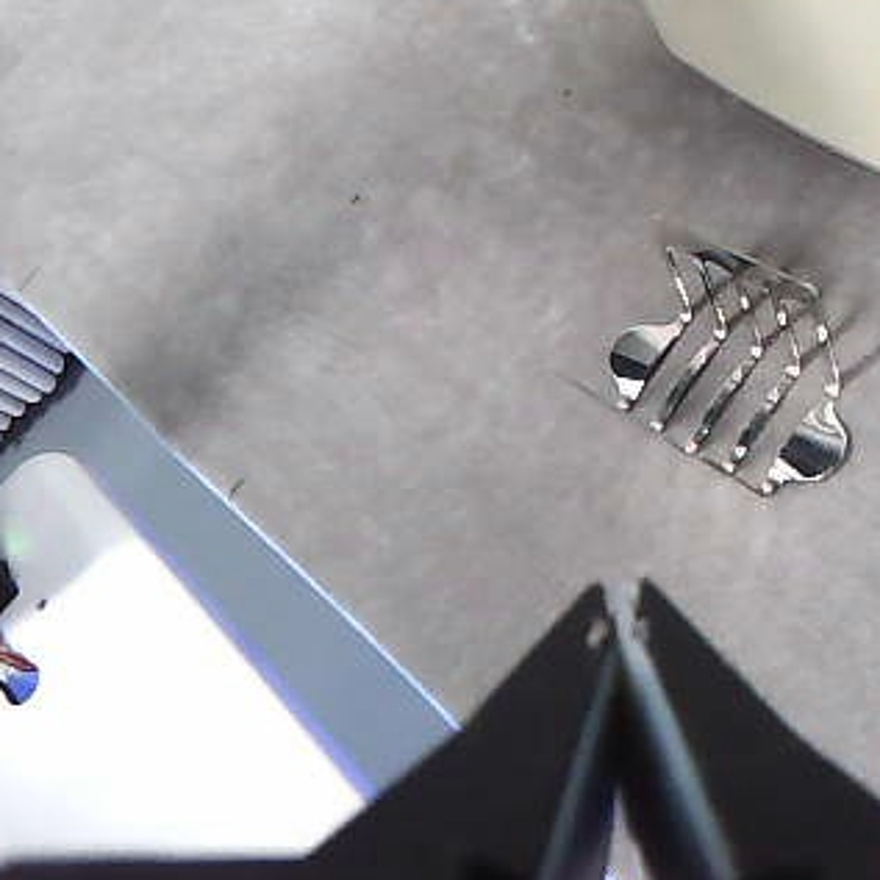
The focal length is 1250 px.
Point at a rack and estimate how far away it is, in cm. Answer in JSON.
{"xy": [737, 367], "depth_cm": 50.3}
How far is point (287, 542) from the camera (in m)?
0.55
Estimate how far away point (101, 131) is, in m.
0.71
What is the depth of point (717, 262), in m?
0.53
